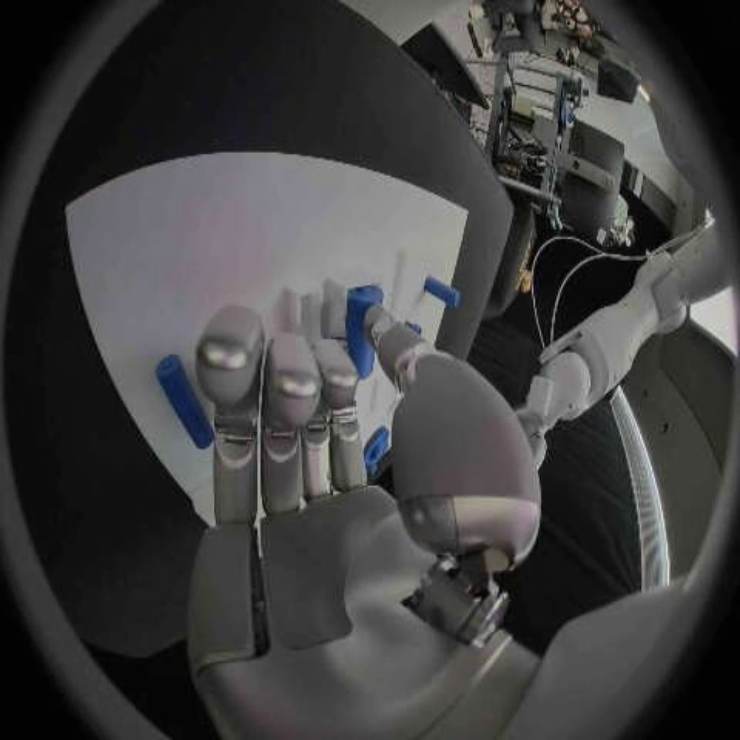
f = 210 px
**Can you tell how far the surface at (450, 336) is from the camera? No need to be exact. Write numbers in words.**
Seventeen inches

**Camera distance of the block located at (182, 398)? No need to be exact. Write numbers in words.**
Three inches

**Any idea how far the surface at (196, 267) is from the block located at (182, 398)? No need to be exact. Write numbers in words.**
Two inches

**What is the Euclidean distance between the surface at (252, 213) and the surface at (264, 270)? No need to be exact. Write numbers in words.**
One inch

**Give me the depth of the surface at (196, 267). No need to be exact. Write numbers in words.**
Three inches

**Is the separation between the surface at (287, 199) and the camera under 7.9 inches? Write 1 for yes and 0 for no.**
1

